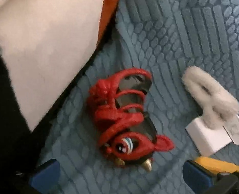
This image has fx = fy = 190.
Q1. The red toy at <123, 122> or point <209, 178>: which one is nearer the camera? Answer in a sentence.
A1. Of the two, the red toy at <123, 122> and point <209, 178>, the one nearest the camera is point <209, 178>.

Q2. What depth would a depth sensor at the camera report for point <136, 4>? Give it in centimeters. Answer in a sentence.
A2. Point <136, 4> sits 20.9 cm from the camera.

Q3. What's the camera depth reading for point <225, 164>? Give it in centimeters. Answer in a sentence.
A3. From the lens, point <225, 164> is about 22.2 cm away.

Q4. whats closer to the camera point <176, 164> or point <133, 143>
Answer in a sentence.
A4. From the camera's viewpoint, the closer of point <176, 164> and point <133, 143> is point <133, 143>.

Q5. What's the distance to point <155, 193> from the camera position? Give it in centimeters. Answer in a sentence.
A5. Relative to the camera, point <155, 193> sits at a depth of 17.6 cm.

